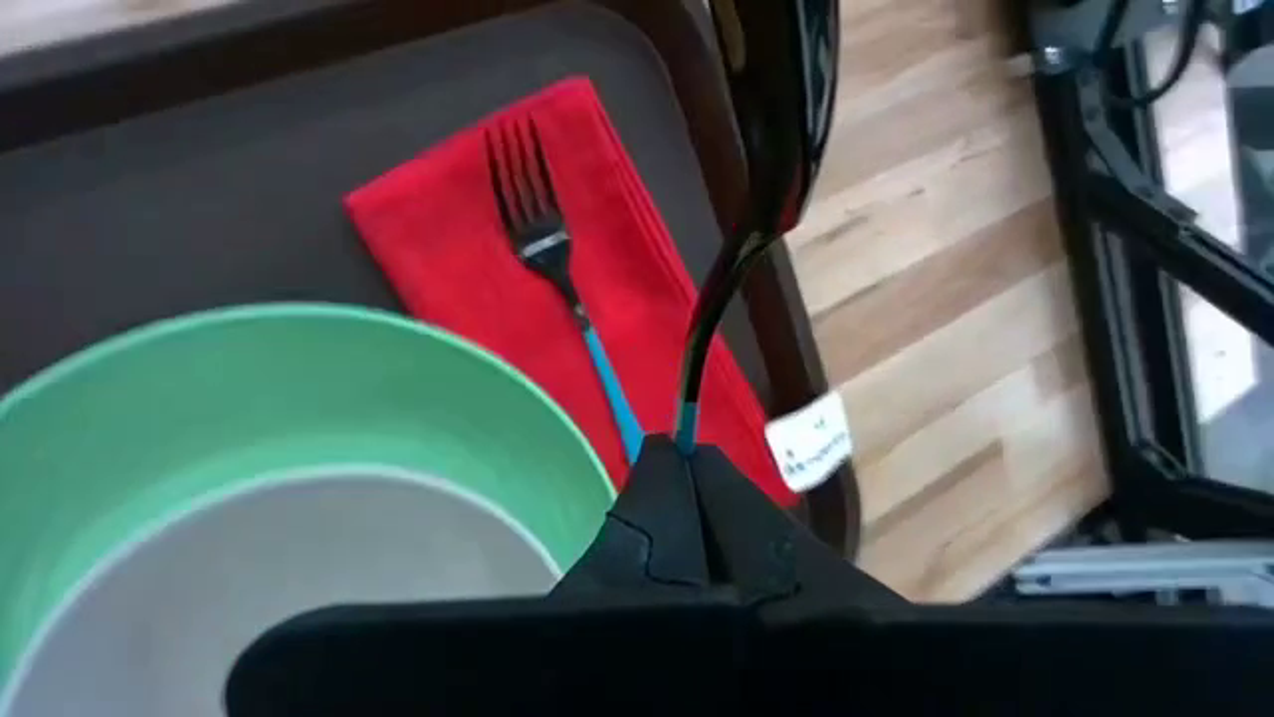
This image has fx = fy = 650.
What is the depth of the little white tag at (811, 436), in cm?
33.4
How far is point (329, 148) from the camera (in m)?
0.25
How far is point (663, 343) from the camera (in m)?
0.31
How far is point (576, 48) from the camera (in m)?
0.28
